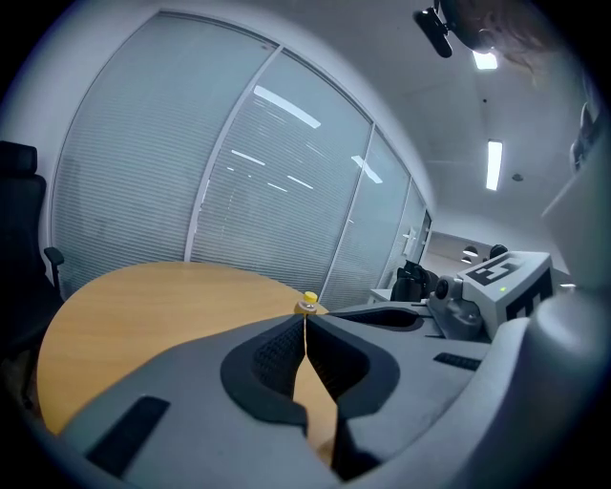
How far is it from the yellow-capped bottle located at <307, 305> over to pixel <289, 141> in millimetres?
My estimate is 950mm.
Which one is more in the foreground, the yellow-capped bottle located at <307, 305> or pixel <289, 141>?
The yellow-capped bottle located at <307, 305> is the nearer one.
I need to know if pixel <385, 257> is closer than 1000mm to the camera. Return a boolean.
false
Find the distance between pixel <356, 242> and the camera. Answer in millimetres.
Around 1396mm.
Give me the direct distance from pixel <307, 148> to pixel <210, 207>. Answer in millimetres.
Somewhere around 739mm.
